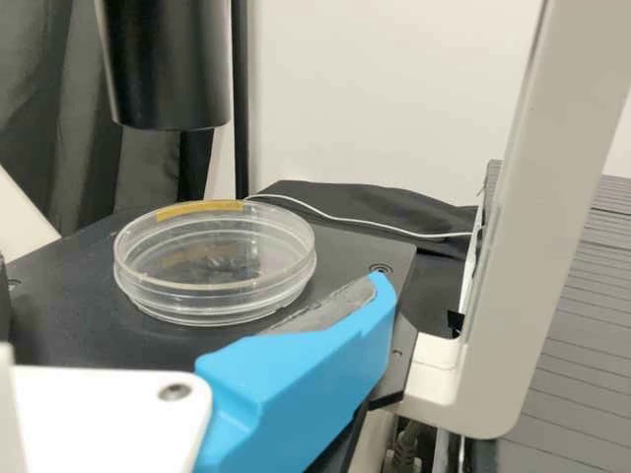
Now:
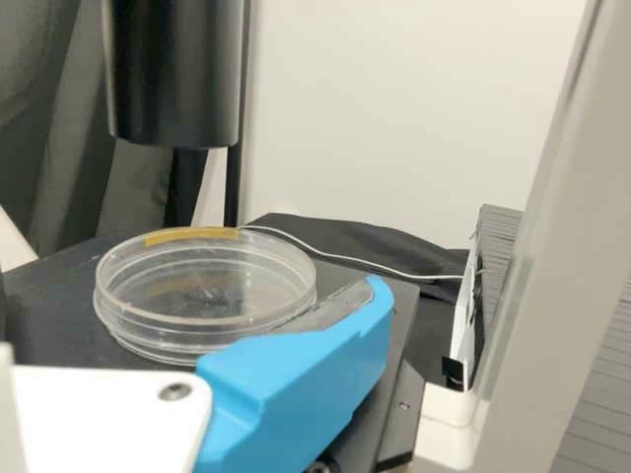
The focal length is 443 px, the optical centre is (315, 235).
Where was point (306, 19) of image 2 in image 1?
[311, 51]
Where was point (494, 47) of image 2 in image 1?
[492, 61]
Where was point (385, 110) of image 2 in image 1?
[393, 129]
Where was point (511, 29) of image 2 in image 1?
[507, 42]
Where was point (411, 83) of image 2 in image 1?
[416, 101]
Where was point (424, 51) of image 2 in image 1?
[425, 71]
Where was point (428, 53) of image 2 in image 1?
[429, 72]
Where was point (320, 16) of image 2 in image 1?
[325, 47]
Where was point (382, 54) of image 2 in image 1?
[385, 77]
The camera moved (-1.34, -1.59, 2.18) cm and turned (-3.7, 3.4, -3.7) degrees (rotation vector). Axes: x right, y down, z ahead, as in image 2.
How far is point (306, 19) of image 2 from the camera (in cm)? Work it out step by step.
Same point in image 1: (311, 51)
Lens distortion: small
Without the rotation = (311, 51) rotated by (3.7, -3.4, 3.7) degrees = (297, 15)
Disparity in x = 297 - 306 = -9 px, too small to triangulate
Depth ~ 68.7 cm
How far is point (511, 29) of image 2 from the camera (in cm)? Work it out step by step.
Same point in image 1: (507, 42)
Lens distortion: small
Without the rotation = (507, 42) rotated by (3.7, -3.4, 3.7) degrees = (495, 24)
Disparity in x = 495 - 511 = -16 px
Pixels from centre = 495 - 315 = 180 px
Depth = (focal length * move right - pixels from centre * move ahead) / disparity = (443 * (-1.34) - 180 * 2.18) / (-16) = (-593.62 - 392.4) / (-16) = -986.02 / (-16) = 61.6 cm
